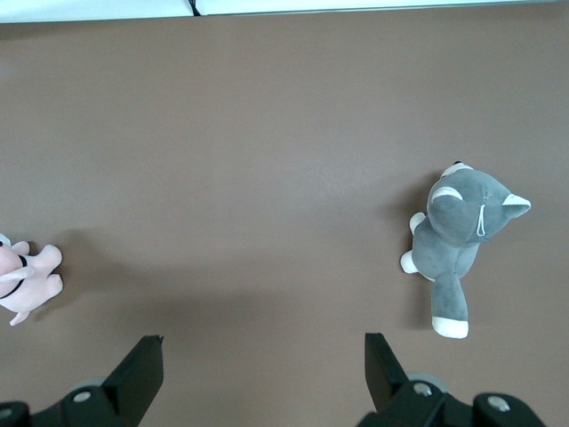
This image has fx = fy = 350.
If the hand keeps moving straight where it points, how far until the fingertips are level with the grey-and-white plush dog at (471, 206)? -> Around 323mm
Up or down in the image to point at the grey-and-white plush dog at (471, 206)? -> Up
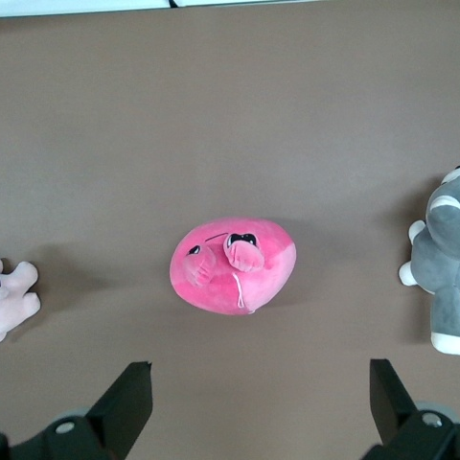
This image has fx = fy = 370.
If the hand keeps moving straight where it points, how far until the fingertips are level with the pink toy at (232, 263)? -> Around 304mm
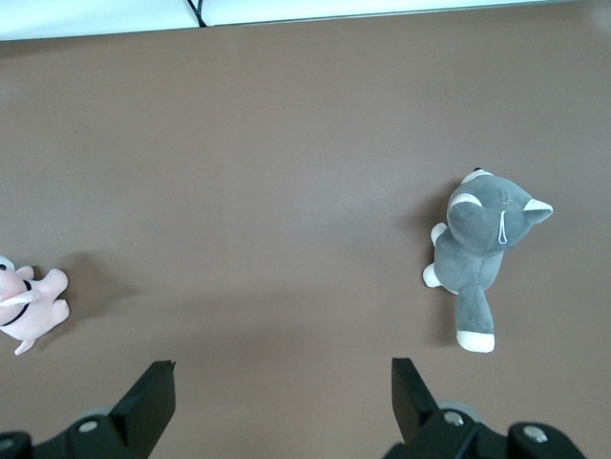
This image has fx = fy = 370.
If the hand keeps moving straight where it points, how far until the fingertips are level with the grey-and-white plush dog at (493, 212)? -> Around 341mm
